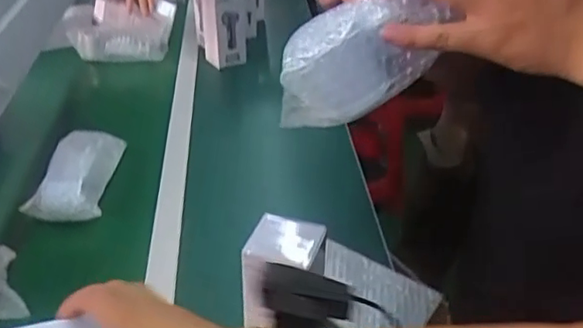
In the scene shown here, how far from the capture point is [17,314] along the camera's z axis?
74.6 cm

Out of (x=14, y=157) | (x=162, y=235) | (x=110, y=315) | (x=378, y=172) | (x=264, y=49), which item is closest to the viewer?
(x=110, y=315)

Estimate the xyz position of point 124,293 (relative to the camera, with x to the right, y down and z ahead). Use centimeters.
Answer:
(-12.5, 9.7, 45.4)

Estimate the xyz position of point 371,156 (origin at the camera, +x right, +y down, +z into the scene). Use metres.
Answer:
(0.268, -0.025, 2.022)

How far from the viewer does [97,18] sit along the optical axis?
1350 mm

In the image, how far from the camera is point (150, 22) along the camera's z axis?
132.2 centimetres

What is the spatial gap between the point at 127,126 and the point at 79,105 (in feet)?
0.430

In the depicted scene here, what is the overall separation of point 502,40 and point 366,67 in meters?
0.089

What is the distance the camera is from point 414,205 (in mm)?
1210

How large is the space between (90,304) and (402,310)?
0.439 meters

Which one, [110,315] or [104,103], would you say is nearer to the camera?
[110,315]

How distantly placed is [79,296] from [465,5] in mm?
349

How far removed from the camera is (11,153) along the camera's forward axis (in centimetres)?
109.2

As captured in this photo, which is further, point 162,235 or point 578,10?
point 162,235

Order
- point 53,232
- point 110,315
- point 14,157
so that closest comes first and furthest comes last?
point 110,315, point 53,232, point 14,157

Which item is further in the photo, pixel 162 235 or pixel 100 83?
pixel 162 235

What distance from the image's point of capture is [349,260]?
0.826 m

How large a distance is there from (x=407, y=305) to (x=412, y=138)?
0.469 m

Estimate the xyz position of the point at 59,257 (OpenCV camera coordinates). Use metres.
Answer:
(-0.363, 0.146, 0.943)

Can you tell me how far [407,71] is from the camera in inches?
16.59

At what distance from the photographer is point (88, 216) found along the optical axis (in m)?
0.886

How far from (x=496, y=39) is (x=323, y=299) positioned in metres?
0.206

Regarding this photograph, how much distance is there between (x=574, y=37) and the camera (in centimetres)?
38.8
